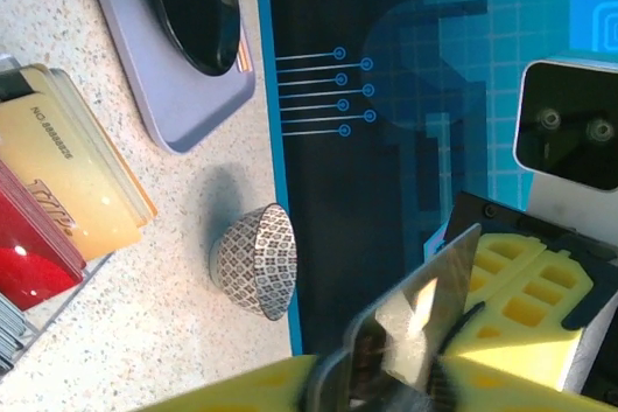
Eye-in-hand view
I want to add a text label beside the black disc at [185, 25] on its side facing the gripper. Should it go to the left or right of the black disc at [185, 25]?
Right.
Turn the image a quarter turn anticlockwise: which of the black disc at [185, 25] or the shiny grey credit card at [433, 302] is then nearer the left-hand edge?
The black disc.
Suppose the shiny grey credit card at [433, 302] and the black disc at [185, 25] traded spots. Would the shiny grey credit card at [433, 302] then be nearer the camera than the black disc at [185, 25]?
No.
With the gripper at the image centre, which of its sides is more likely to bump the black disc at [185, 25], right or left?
Left.
